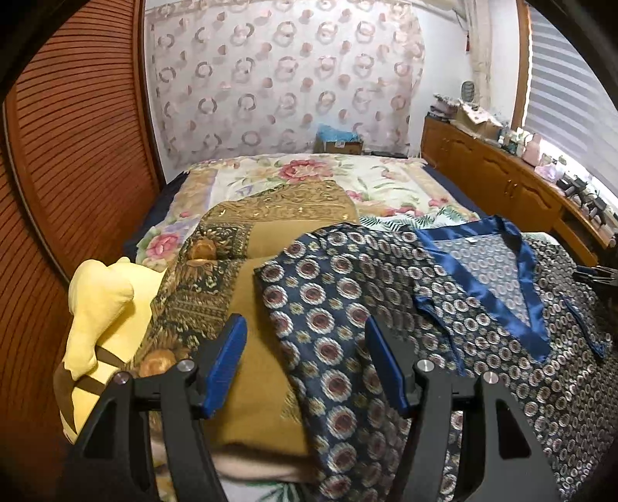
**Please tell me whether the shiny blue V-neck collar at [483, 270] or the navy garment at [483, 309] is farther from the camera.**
The shiny blue V-neck collar.

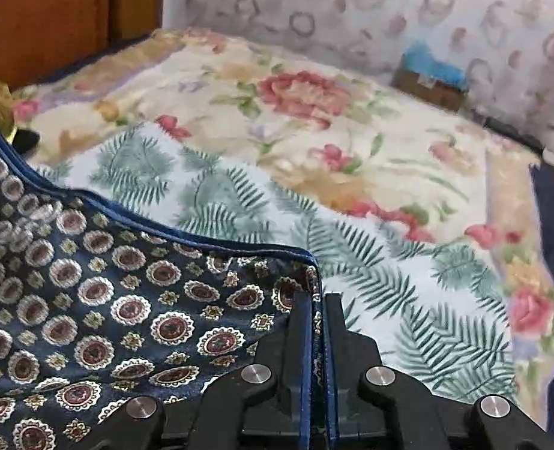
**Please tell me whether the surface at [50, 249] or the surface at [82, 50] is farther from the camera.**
The surface at [82, 50].

